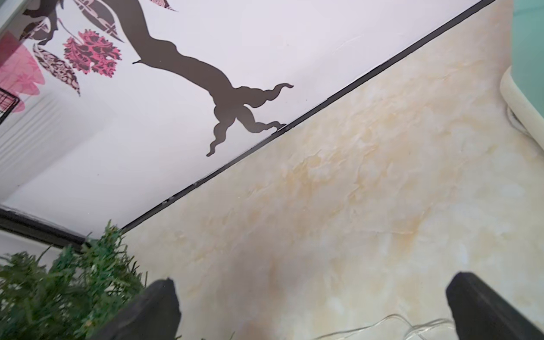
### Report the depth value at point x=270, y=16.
19.1 inches, roughly.

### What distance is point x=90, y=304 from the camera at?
Depth: 10.0 inches.

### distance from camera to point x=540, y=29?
8.1 inches, roughly.

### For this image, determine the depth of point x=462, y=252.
The camera is 11.4 inches from point x=462, y=252.

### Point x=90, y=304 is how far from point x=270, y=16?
It's about 17.0 inches.

